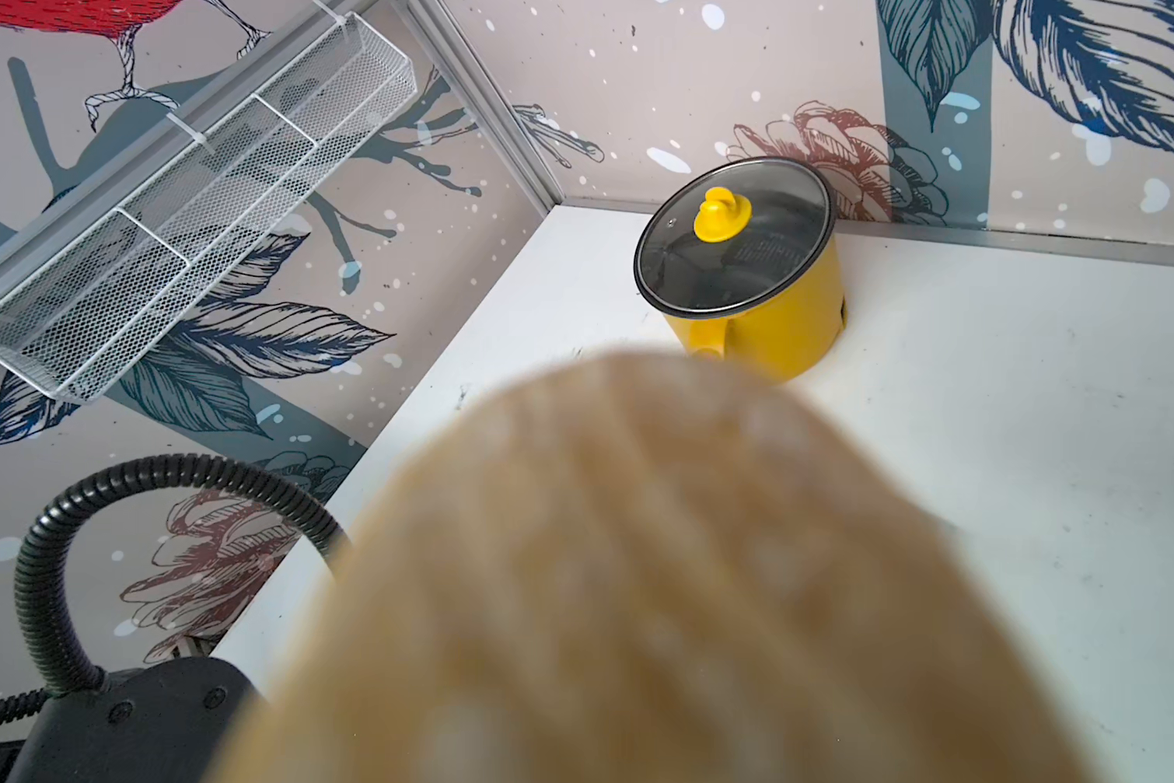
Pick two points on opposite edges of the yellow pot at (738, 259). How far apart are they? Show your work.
Physical size ~ 17.7 cm
Opposite edges: (724, 166), (749, 365)
Size in pixels = sqrt((749 - 724)**2 + (365 - 166)**2) = 201 px
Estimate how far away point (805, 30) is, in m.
0.468
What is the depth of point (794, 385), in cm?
47.4
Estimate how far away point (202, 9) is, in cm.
54.1
